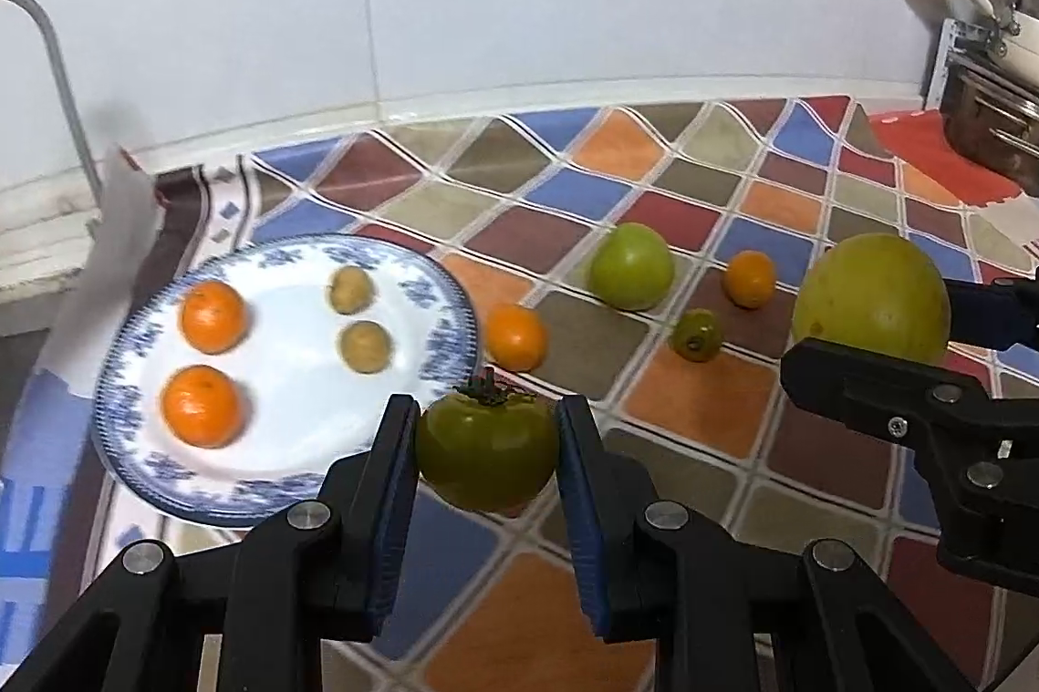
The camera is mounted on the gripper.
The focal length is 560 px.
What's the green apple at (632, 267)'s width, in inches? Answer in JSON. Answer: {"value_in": 1.9}
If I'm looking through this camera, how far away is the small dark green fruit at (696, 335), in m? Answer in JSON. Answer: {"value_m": 0.274}
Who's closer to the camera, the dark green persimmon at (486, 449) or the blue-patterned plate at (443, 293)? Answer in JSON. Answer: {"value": "dark green persimmon"}
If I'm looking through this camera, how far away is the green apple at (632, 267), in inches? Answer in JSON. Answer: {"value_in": 11.8}
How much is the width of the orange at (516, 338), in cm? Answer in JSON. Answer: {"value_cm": 3.1}
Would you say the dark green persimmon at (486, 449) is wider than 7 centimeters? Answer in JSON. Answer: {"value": false}
